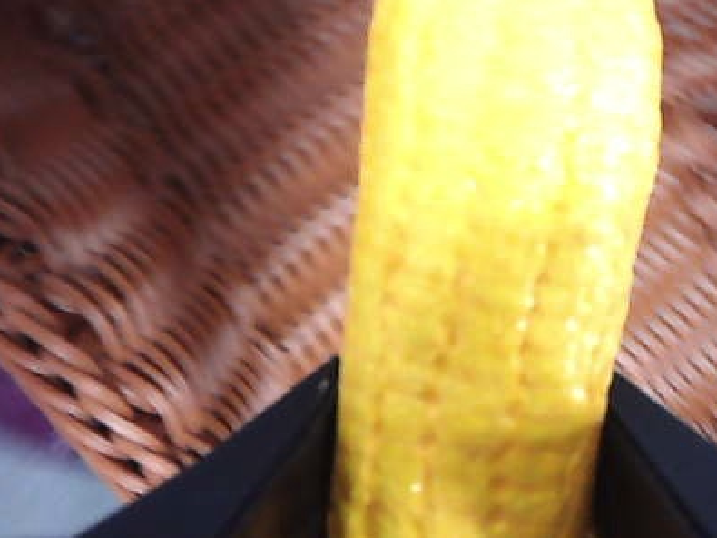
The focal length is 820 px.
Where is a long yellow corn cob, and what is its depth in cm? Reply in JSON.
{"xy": [512, 131], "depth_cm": 8.9}
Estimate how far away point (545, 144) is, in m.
0.090
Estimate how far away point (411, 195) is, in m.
0.093
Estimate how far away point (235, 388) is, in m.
0.231
